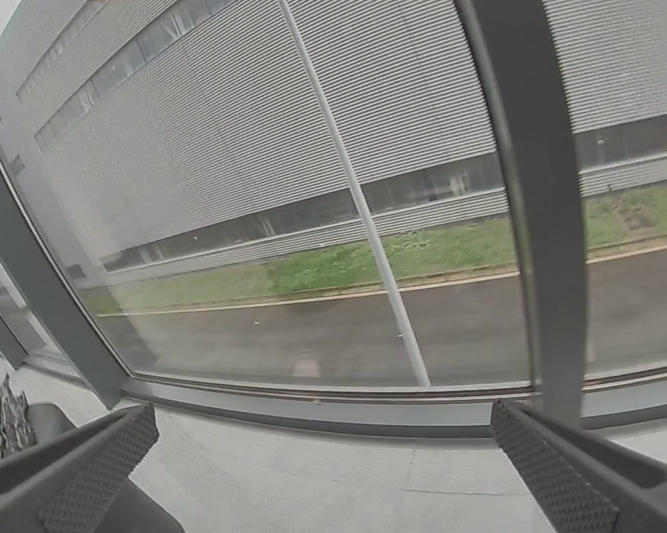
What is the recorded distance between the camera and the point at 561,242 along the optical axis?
0.34 m

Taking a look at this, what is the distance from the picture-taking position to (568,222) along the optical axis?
0.33m

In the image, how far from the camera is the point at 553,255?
0.35 metres

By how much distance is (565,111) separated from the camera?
271mm

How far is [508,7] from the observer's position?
23.6cm

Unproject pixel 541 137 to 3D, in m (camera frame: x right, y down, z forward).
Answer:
(0.197, -0.117, 0.292)

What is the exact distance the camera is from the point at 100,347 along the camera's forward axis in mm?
1199

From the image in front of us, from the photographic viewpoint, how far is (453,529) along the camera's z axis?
21.43 inches

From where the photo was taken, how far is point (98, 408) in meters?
1.22

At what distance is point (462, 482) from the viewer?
61.5 centimetres
